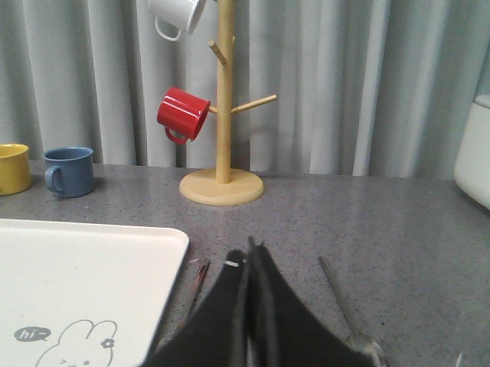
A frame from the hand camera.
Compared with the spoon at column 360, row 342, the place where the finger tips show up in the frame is higher.
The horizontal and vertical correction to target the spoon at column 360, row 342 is 10.1 centimeters right and 19.1 centimeters down.
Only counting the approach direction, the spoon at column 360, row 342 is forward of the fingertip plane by 17.0 centimeters.
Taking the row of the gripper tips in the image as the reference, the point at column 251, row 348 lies below it.
